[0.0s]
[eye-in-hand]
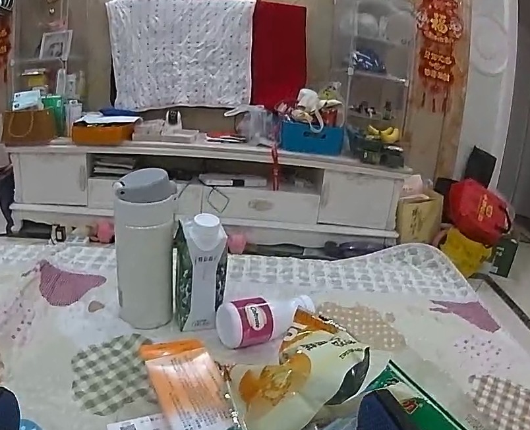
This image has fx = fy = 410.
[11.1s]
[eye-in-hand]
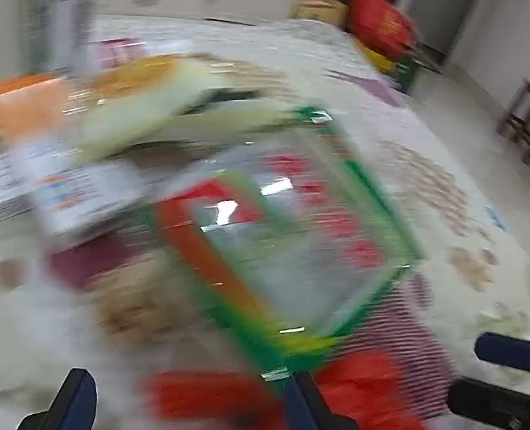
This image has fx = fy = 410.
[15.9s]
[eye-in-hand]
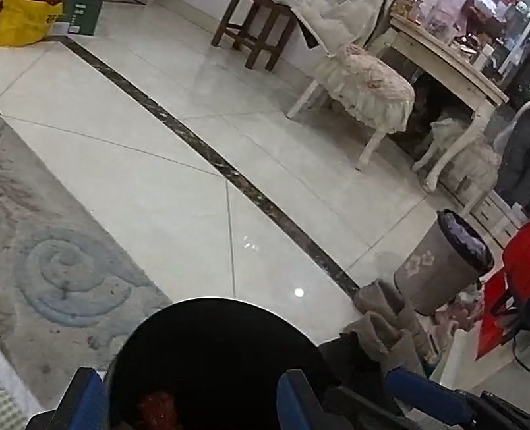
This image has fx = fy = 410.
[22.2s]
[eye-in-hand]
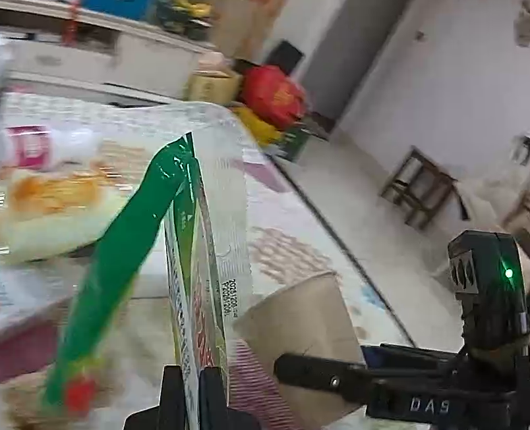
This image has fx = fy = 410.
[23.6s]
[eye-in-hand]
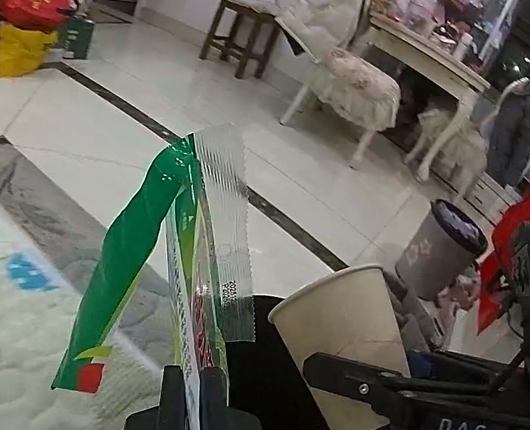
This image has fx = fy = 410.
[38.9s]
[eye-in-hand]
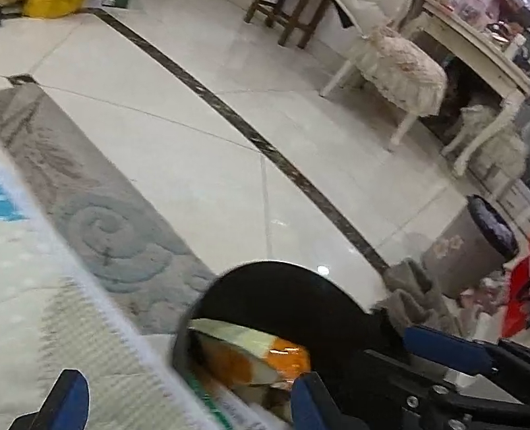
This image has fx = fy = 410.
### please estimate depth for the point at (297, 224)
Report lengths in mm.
1136 mm

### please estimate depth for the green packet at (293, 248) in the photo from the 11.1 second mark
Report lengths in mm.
171 mm

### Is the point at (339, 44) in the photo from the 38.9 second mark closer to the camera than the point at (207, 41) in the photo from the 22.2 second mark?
no

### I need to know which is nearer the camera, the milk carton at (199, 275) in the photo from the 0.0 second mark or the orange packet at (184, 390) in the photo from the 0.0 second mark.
the orange packet

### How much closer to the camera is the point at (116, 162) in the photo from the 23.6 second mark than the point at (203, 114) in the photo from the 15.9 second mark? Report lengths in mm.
362 mm

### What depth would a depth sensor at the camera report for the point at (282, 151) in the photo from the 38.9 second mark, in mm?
1392 mm

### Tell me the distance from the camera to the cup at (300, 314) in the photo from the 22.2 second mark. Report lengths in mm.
237 mm

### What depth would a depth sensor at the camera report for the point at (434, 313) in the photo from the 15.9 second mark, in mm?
1278 mm

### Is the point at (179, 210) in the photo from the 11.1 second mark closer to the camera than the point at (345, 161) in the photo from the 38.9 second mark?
yes

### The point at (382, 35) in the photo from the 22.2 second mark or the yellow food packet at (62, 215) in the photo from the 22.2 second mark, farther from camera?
the point at (382, 35) in the photo from the 22.2 second mark

